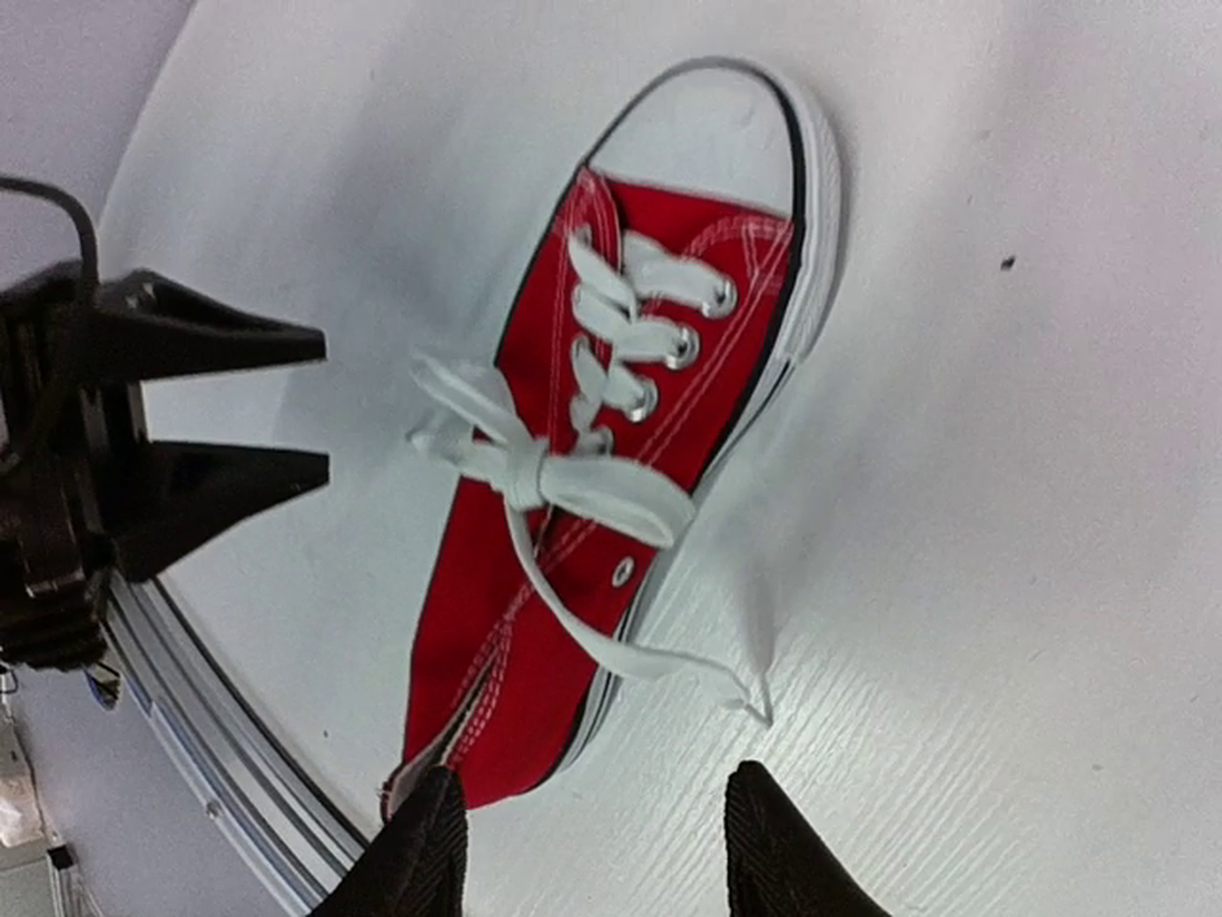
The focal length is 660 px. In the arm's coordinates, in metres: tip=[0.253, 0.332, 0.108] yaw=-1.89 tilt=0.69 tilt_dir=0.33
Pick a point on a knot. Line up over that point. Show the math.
Knot: at (524, 459)
Going straight down, the gripper lands at: (764, 647)
Error right in the image: about -0.046 m
Error up in the image: about 0.056 m
Image right, in the arm's axes = (cos(yaw), sin(yaw)) = (cos(-1.89), sin(-1.89)) = (-0.314, -0.949)
Image up, in the arm's axes = (-sin(yaw), cos(yaw)) = (0.949, -0.314)
Move = error right * image right + error up * image up = -0.046 * (-0.314, -0.949) + 0.056 * (0.949, -0.314) = (0.068, 0.026) m
Goal = tip + move = (0.253, 0.332) + (0.068, 0.026) = (0.321, 0.358) m
Length of the move = sqrt(0.068^2 + 0.026^2) = 0.073 m
Lined up before the move (within 0.02 m)? 0.073 >= 0.02, so no
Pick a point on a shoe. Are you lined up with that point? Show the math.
Shoe: at (676, 287)
Going straight down, the gripper lands at: (764, 647)
Error right in the image: about -0.008 m
Error up in the image: about 0.097 m
Image right, in the arm's axes = (cos(yaw), sin(yaw)) = (cos(-1.89), sin(-1.89)) = (-0.314, -0.949)
Image up, in the arm's axes = (-sin(yaw), cos(yaw)) = (0.949, -0.314)
Move = error right * image right + error up * image up = -0.008 * (-0.314, -0.949) + 0.097 * (0.949, -0.314) = (0.095, -0.023) m
Goal = tip + move = (0.253, 0.332) + (0.095, -0.023) = (0.348, 0.309) m
Length of the move = sqrt(0.095^2 + (-0.023)^2) = 0.098 m
Lined up (within 0.02 m)? 0.098 >= 0.02, so no
